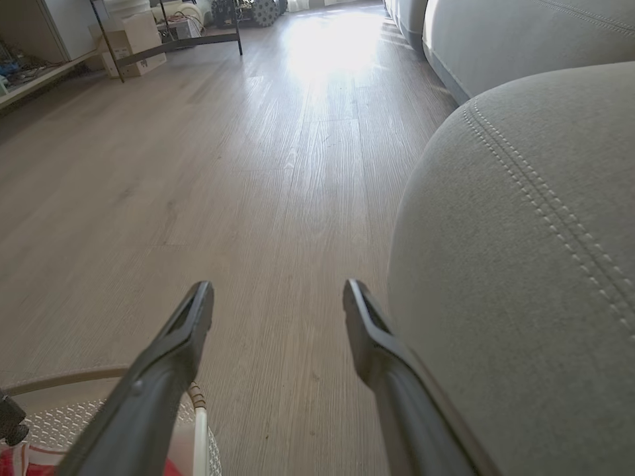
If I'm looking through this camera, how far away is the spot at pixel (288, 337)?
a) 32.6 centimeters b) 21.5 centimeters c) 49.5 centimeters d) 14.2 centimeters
c
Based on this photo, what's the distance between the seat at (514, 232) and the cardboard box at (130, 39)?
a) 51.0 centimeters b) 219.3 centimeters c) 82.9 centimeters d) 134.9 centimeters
b
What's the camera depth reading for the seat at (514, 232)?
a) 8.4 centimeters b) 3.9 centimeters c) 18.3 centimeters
c
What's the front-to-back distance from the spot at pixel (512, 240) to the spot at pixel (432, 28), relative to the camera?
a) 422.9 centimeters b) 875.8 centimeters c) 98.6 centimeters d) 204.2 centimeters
c
